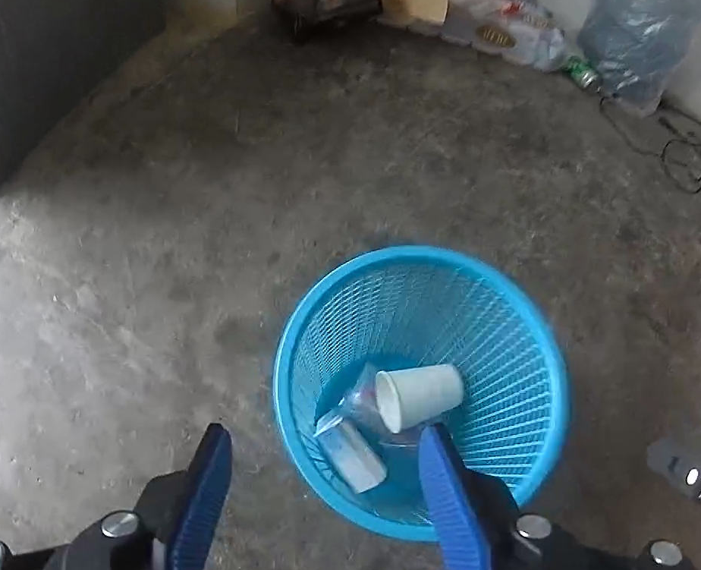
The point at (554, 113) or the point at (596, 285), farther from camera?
the point at (554, 113)
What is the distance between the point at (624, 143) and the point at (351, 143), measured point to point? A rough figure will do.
62 cm
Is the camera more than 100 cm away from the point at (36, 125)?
no
